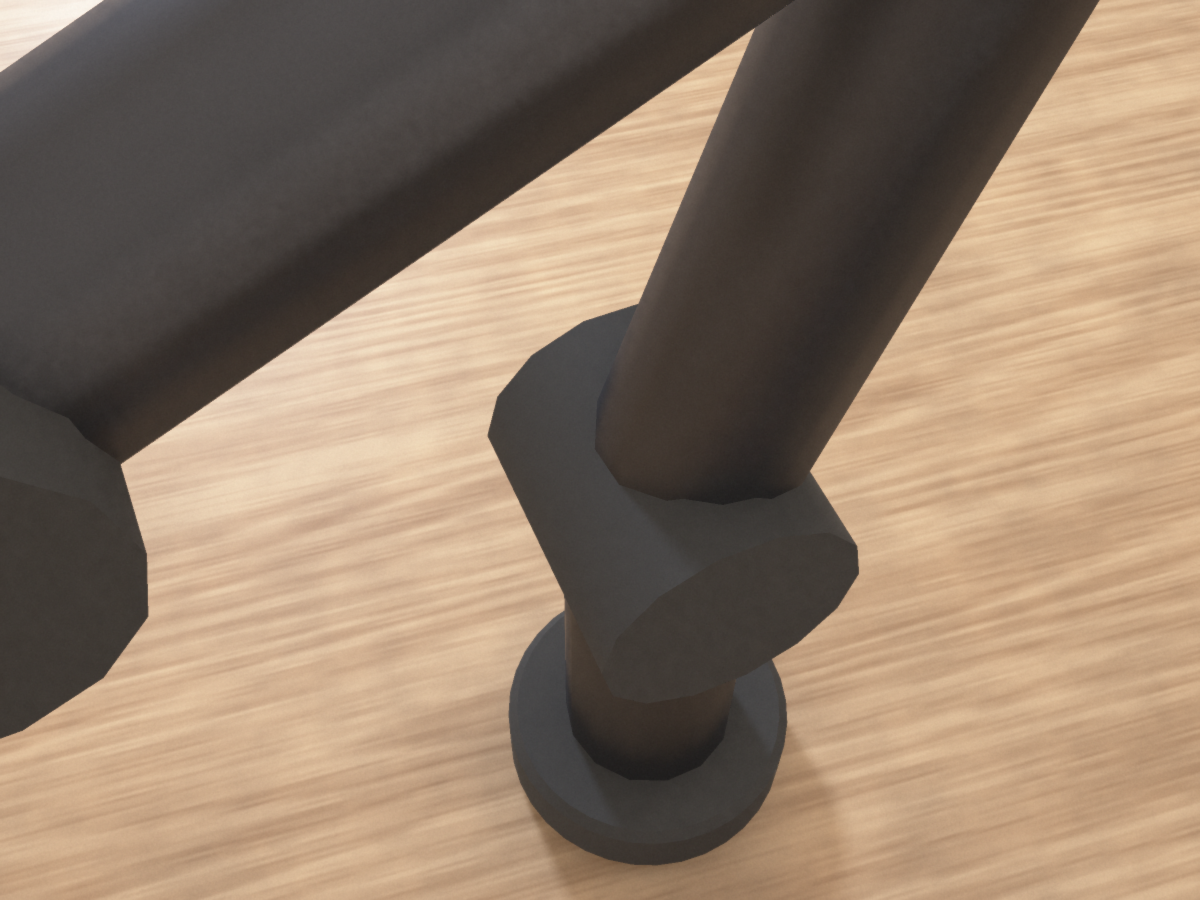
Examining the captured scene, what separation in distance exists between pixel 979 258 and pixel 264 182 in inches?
25.59

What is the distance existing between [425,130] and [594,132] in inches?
1.48

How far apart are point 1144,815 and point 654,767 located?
227 millimetres

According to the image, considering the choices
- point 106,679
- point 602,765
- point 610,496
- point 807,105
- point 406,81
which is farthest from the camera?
point 106,679

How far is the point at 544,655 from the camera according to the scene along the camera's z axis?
63.2 centimetres

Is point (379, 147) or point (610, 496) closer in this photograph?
point (379, 147)

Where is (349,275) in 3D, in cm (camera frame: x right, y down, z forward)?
(-4.7, -3.2, 26.0)

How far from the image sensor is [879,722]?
2.141 feet

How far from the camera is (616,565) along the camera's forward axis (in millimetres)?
436

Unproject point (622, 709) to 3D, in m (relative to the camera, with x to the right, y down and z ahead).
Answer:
(0.009, 0.101, 0.546)

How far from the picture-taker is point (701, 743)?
581 mm

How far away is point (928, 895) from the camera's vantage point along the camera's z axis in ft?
1.989

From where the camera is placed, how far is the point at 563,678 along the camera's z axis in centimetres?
62.5

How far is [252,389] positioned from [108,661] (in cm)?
49.4

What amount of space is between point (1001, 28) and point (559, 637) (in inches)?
15.23

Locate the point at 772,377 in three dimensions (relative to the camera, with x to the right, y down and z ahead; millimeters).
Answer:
(48, -20, 391)

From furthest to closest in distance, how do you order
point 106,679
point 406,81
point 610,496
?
point 106,679 > point 610,496 > point 406,81

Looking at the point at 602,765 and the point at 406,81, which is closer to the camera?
the point at 406,81

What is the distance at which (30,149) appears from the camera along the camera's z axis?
238 millimetres

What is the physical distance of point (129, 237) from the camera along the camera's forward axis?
239 millimetres

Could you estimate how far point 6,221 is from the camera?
0.238m

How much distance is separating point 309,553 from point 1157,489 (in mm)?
438

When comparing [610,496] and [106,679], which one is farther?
[106,679]
